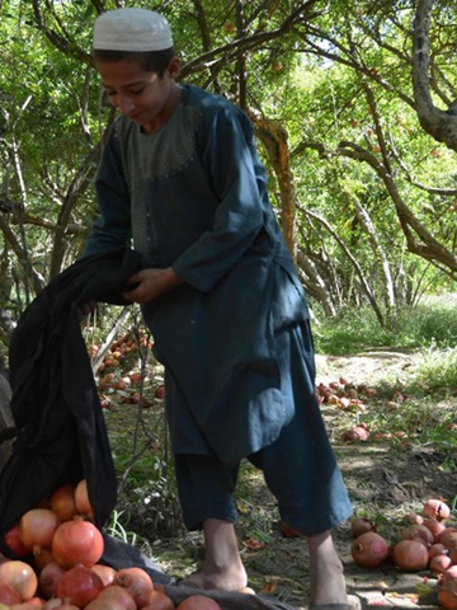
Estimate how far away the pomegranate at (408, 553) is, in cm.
288.1
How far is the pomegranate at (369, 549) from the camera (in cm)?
293.6
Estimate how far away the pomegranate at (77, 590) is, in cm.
219.1
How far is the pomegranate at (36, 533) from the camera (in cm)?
242.8
